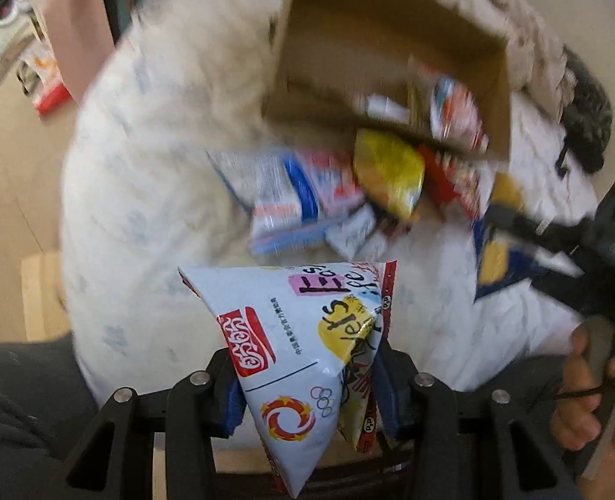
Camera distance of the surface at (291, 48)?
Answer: 259 mm.
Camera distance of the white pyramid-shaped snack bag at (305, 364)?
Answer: 76 mm.
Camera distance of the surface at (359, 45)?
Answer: 273 mm.
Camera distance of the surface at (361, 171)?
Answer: 257 mm.
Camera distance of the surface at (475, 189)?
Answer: 246 mm.
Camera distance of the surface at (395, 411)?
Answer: 65 mm.
